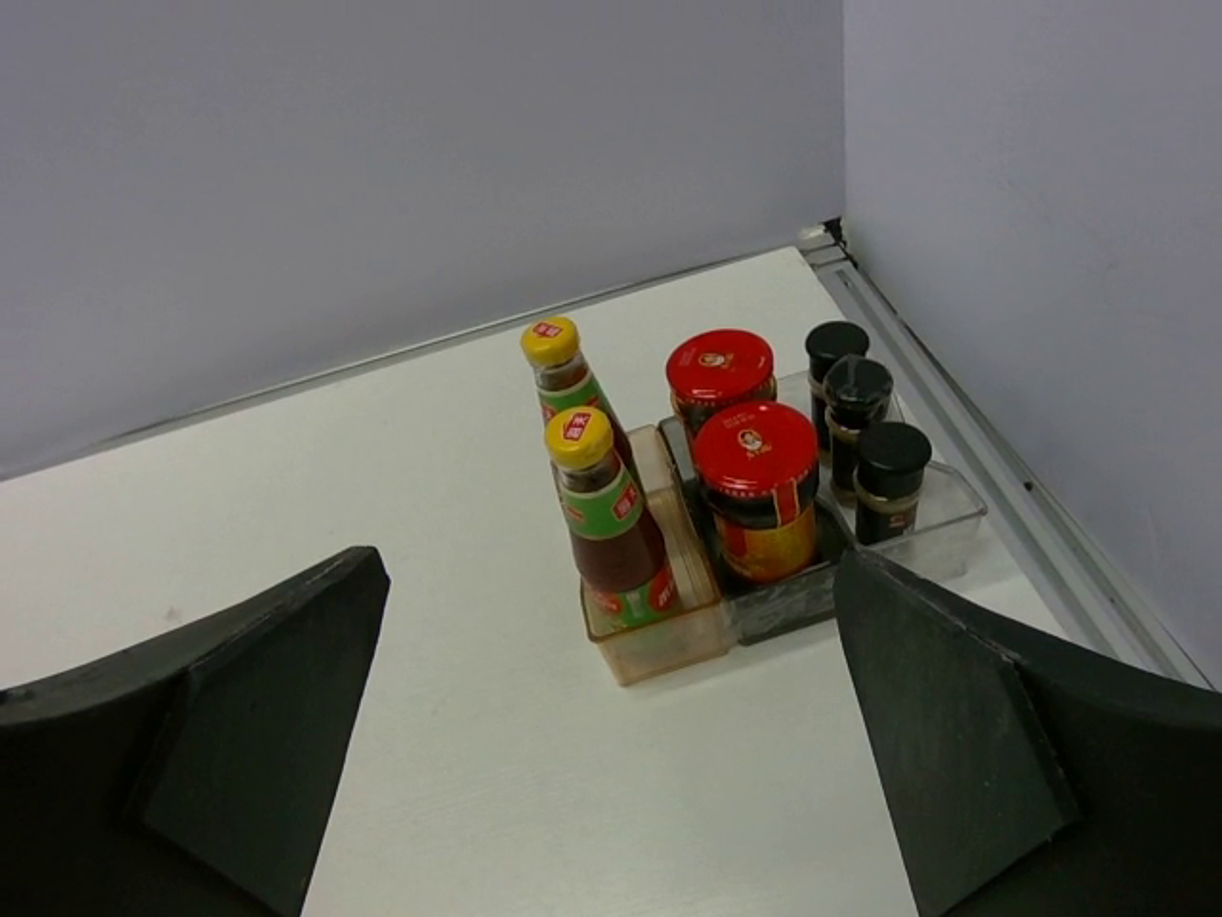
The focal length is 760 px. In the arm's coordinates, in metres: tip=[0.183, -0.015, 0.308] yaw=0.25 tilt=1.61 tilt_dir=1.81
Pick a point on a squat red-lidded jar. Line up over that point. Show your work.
Squat red-lidded jar: pixel (718, 371)
Going straight down, the gripper lands: below the image
Offset right in the image ≈ 0.023 m
Offset up in the image ≈ 0.256 m
Image right, in the arm's axes = (cos(yaw), sin(yaw)) = (cos(0.25), sin(0.25)) = (0.969, 0.247)
Image up, in the arm's axes = (-sin(yaw), cos(yaw)) = (-0.247, 0.969)
Move = offset right × image right + offset up × image up = 0.023 × (0.969, 0.247) + 0.256 × (-0.247, 0.969) = (-0.041, 0.254) m
New position = tip + move = (0.183, -0.015) + (-0.041, 0.254) = (0.142, 0.239) m
Length of the move = √((-0.041)² + 0.254²) = 0.257 m
Lined up before the move (within 0.02 m)? 0.257 ≥ 0.02, so no
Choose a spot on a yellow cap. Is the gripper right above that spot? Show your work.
Yellow cap: pixel (579, 434)
Going straight down, the gripper lands: below the image
Offset right in the image ≈ -0.044 m
Offset up in the image ≈ 0.166 m
Image right, in the arm's axes = (cos(yaw), sin(yaw)) = (cos(0.25), sin(0.25)) = (0.969, 0.247)
Image up, in the arm's axes = (-sin(yaw), cos(yaw)) = (-0.247, 0.969)
Move = offset right × image right + offset up × image up = -0.044 × (0.969, 0.247) + 0.166 × (-0.247, 0.969) = (-0.084, 0.150) m
New position = tip + move = (0.183, -0.015) + (-0.084, 0.150) = (0.099, 0.135) m
Length of the move = √((-0.084)² + 0.150²) = 0.172 m
Lined up (within 0.02 m)? 0.172 ≥ 0.02, so no
